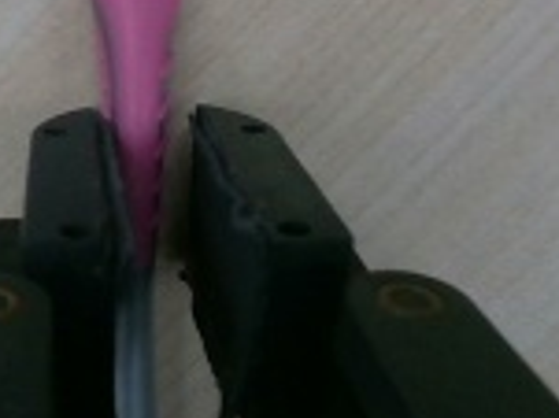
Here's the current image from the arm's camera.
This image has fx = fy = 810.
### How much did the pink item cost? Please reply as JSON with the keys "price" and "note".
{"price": null, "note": "The price can't be told from the photo."}

### Of point <335, 72> and the point near <127, 27>, is the latter farther from the camera? Write 1 for yes and 0 for no.
0

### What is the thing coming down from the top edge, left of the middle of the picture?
It is a long, slim pink object that narrows toward a grey lower part, though I can't be sure exactly what it is.

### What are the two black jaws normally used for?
Gripping and picking up objects.

### What's the depth of point <416, 397> in this frame? I need it in cm. Roughly is fine.
6 cm

